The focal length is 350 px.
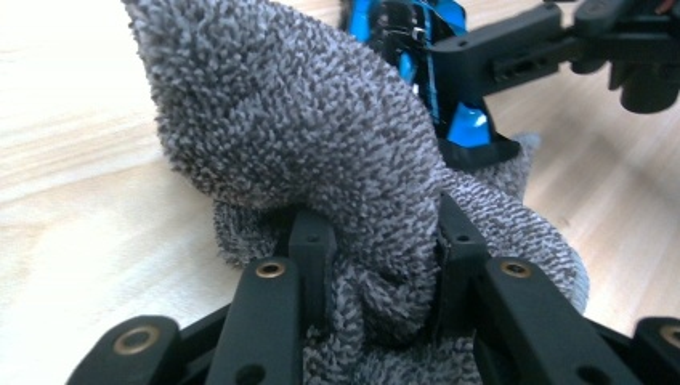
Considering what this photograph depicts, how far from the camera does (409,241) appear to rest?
0.227 feet

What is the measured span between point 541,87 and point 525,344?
21.9 centimetres

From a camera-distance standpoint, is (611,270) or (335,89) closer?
(335,89)

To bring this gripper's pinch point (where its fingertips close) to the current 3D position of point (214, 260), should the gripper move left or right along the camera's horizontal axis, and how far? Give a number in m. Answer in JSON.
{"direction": "left", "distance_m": 0.049}

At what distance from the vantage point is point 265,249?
8.4 centimetres

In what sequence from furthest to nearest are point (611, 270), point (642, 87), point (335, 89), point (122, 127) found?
point (642, 87) → point (611, 270) → point (122, 127) → point (335, 89)

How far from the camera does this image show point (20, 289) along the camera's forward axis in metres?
0.090

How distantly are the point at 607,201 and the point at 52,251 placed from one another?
0.769ft

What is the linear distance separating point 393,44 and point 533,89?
0.127 m

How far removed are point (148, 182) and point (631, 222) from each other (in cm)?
22.1

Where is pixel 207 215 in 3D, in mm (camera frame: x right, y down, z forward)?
(-43, 8, 114)

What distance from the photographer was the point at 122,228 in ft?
0.344

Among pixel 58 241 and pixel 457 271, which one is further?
pixel 58 241

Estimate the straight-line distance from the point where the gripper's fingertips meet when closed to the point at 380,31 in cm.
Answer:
7.8

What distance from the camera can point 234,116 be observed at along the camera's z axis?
2.42 inches

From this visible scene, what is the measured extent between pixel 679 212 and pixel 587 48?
0.499 ft

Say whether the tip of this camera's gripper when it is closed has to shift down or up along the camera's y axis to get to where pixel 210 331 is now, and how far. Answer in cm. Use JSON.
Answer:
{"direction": "down", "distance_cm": 1.8}

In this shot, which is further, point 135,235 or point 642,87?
point 642,87

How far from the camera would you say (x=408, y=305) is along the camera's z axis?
0.232 ft

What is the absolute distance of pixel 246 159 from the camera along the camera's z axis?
6.5cm

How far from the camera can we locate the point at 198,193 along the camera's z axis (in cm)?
11.8

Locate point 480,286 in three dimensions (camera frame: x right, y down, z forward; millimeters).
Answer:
(26, 18, 65)

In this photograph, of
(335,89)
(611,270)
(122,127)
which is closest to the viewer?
(335,89)

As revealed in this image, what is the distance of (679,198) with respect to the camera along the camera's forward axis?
0.648ft

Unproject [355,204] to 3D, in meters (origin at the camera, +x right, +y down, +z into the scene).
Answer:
(0.003, 0.003, 0.070)

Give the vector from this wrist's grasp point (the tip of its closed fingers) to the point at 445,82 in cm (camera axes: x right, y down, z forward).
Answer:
(2.8, -4.6, 1.2)

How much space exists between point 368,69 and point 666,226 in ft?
0.672
